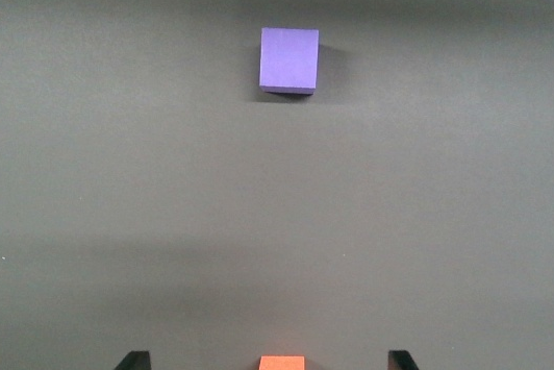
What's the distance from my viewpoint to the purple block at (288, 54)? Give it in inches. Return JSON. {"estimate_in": 16.8}
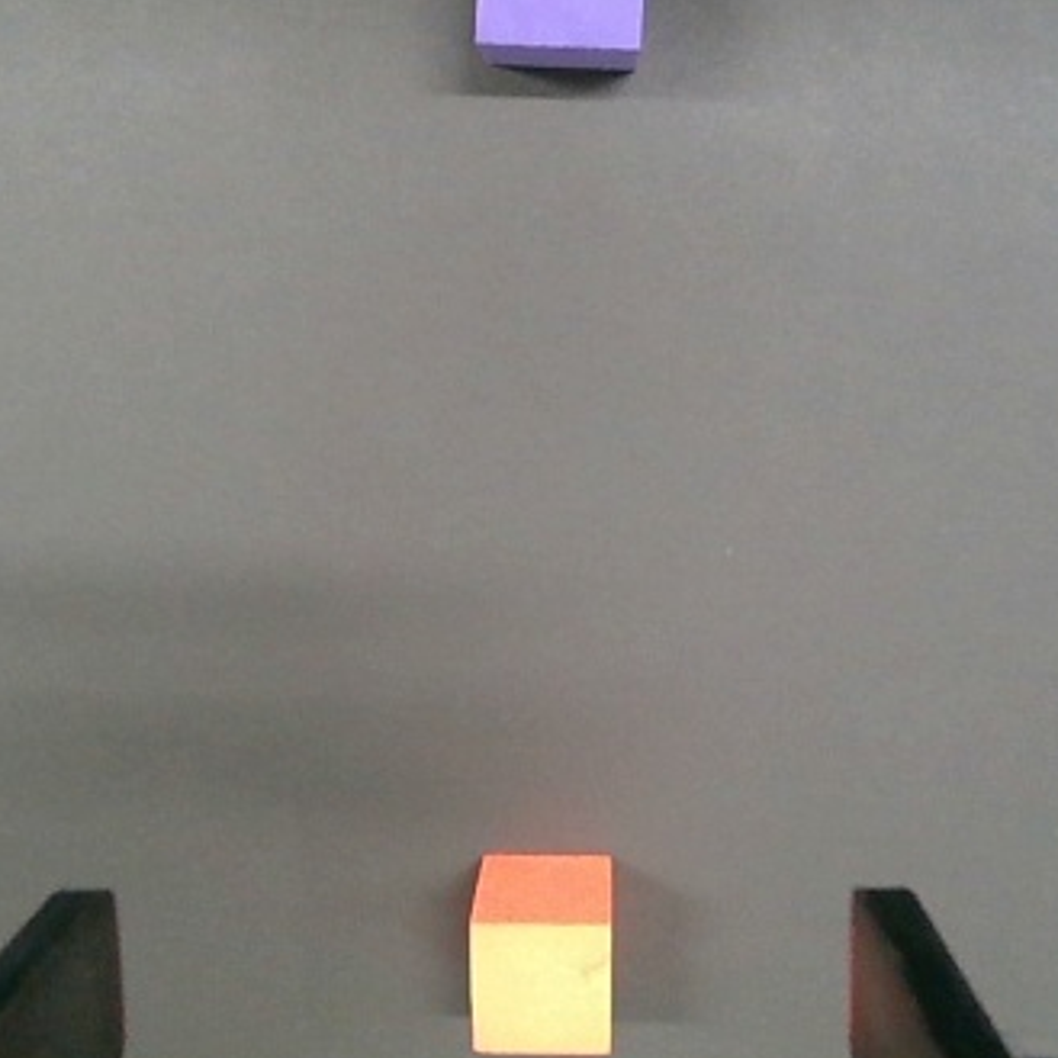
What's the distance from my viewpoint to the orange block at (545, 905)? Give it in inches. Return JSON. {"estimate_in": 21.1}
